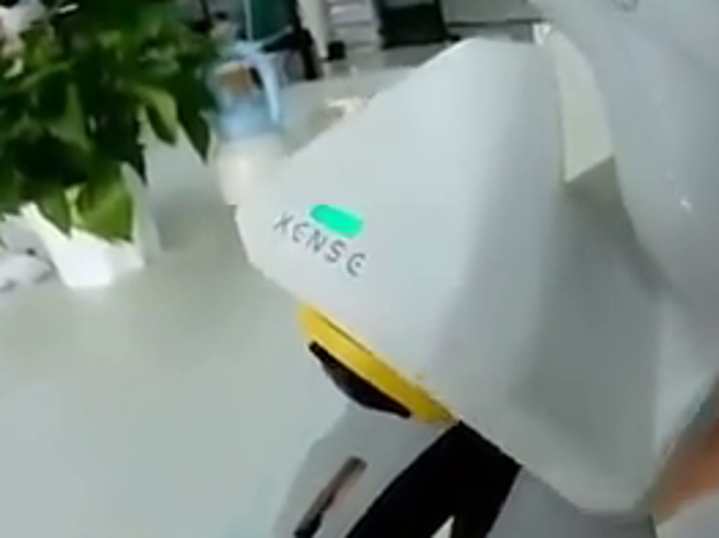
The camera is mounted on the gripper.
Question: Estimate how far from the lens the potted plant at <66, 135> is.
Answer: about 0.448 m

Question: Pixel <444, 441> nearer to the lens than pixel <293, 233>? Yes or no?
Answer: no

Question: What's the z-distance of pixel <367, 435> from the camera?
Answer: about 0.141 m

Question: For this image, determine the depth of pixel <15, 520>.
Answer: about 0.320 m

